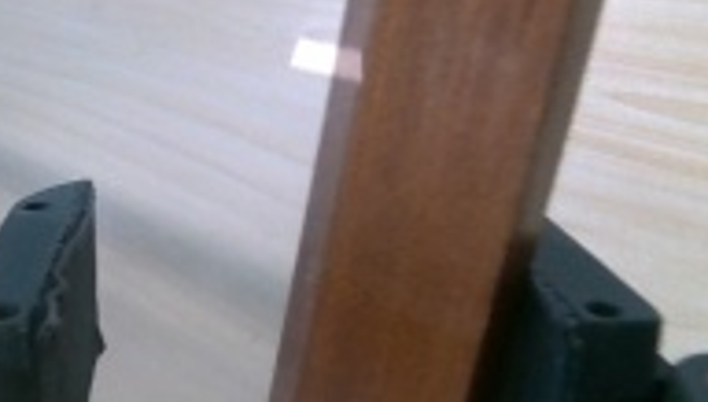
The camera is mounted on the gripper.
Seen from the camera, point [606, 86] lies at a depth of 9.5 in.
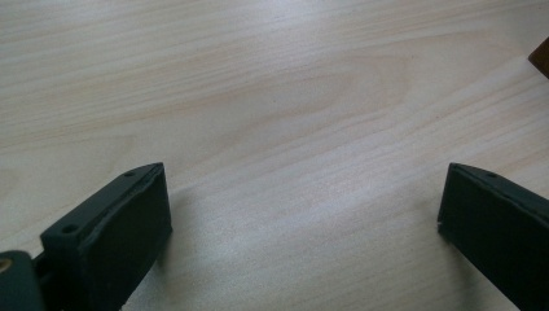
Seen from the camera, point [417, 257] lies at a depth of 3.8 in.
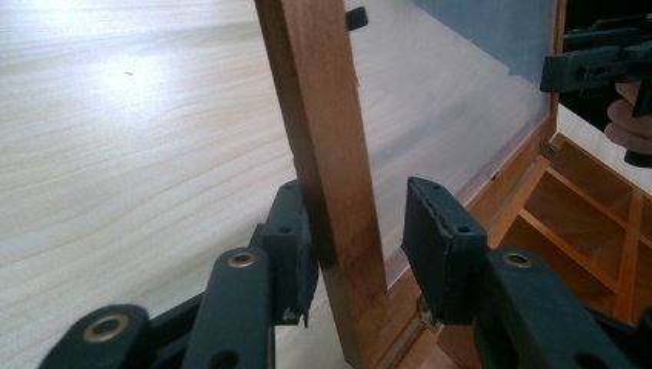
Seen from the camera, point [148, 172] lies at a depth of 7.2 in.
